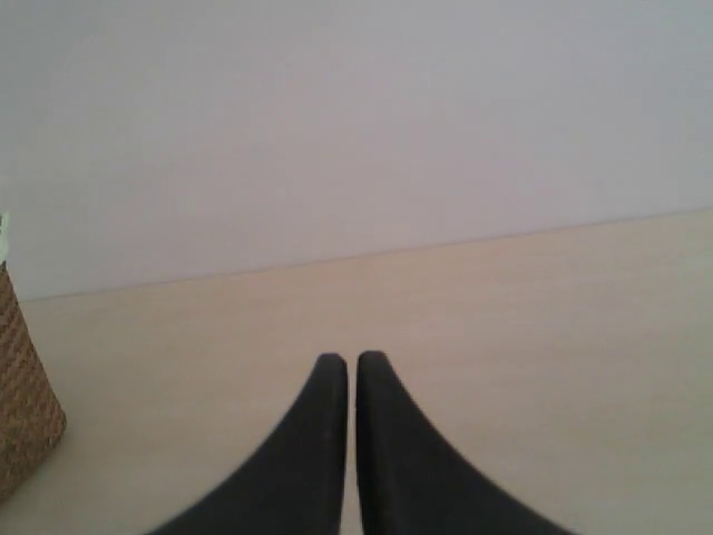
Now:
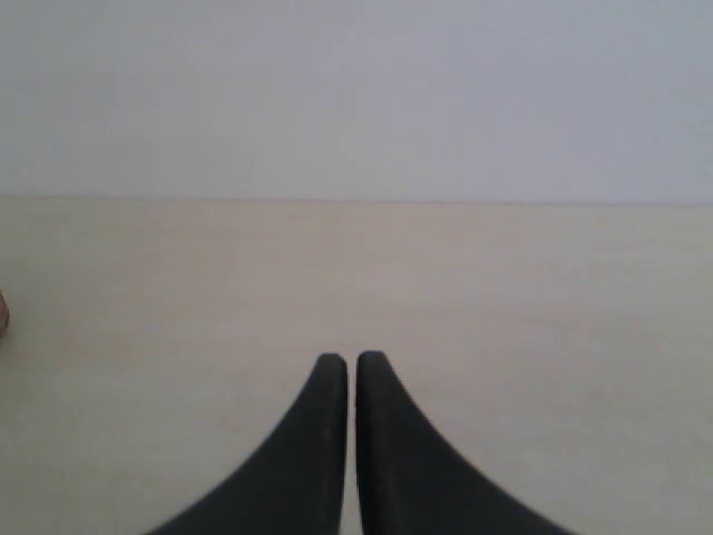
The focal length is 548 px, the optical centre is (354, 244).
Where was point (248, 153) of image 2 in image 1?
[274, 222]
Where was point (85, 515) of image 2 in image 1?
out of view
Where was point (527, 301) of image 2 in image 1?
[568, 330]
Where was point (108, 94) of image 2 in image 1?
[137, 188]
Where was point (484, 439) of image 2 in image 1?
[543, 482]
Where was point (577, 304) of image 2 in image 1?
[620, 326]
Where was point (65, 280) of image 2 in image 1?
[116, 372]
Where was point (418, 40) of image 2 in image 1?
[418, 92]
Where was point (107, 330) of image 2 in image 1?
[159, 416]
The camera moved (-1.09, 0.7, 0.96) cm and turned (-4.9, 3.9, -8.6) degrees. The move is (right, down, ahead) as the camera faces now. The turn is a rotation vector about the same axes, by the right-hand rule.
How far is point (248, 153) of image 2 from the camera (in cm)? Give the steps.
In image 1: (274, 222)
Lens distortion: small
Without the rotation = (274, 222) rotated by (4.9, -3.9, 8.6) degrees = (243, 160)
Shift in y = 160 − 153 = 7 px, too small to triangulate
Depth by eye ≈ 70.3 cm
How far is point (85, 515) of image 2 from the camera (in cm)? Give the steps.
In image 1: out of view, so can't triangulate
Depth by eye ≈ 31.9 cm
